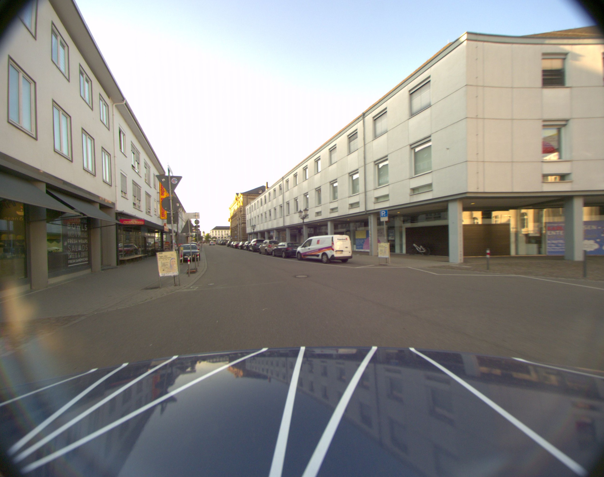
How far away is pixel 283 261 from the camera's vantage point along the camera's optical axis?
1619cm

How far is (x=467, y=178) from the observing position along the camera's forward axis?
10.6m

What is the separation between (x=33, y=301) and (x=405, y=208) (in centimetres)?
1726

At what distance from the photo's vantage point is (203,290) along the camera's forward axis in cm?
733

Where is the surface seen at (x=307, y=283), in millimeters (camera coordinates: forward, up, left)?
(7705, -1538, -160)

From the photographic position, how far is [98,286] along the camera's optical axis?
855 centimetres

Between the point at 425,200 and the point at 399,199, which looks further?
the point at 399,199

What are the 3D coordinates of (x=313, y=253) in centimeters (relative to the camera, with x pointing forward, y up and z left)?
(1427, -85, -68)

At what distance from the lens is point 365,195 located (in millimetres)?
17119

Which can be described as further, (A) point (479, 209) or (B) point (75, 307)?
(A) point (479, 209)

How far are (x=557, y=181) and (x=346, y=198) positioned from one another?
12.6 m

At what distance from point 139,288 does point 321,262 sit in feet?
32.9

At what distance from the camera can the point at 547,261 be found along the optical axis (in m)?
12.2

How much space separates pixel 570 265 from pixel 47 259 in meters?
23.9

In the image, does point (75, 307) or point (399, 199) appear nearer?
point (75, 307)

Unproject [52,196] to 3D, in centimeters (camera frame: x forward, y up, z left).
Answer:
(908, 188, 1073)

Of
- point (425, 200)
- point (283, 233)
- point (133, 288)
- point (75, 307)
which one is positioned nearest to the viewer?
point (75, 307)

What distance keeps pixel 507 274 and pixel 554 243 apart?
9.38m

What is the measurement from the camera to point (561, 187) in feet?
35.9

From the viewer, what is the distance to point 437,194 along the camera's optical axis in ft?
39.3

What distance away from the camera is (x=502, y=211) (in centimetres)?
1627

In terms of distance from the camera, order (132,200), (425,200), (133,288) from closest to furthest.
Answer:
(133,288) < (425,200) < (132,200)

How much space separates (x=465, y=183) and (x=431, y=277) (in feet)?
18.6
